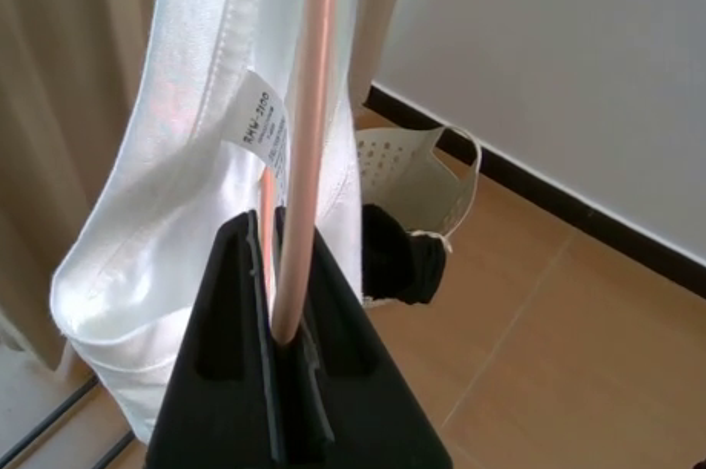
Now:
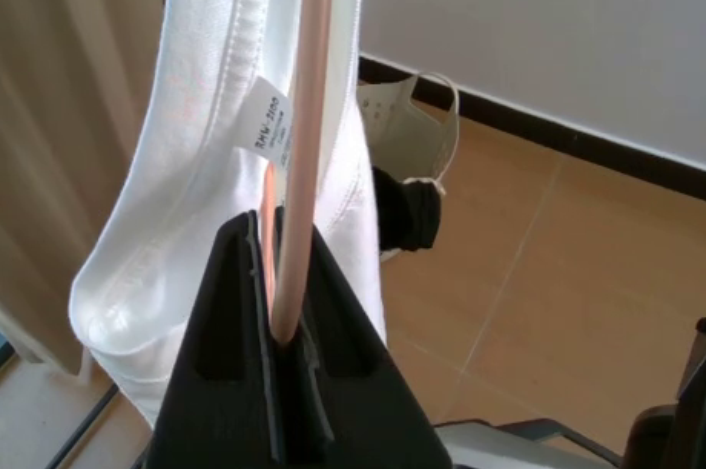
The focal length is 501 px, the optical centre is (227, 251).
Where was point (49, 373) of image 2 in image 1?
[26, 362]
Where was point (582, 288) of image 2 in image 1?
[572, 368]
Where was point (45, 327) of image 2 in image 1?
[28, 317]
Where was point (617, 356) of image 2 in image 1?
[596, 443]
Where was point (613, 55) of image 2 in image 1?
[641, 142]
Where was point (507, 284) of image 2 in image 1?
[497, 350]
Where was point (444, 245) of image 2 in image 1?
[441, 305]
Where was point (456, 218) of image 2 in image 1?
[459, 277]
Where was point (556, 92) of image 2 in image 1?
[578, 167]
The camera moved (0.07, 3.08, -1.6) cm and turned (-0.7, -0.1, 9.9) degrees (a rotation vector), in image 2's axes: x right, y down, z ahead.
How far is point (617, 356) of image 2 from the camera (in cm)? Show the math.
Same point in image 1: (596, 443)
Lens distortion: too large to triangulate
Depth ~ 120.1 cm
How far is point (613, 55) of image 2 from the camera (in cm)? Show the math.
Same point in image 1: (641, 142)
Lens distortion: too large to triangulate
Depth ~ 129.8 cm
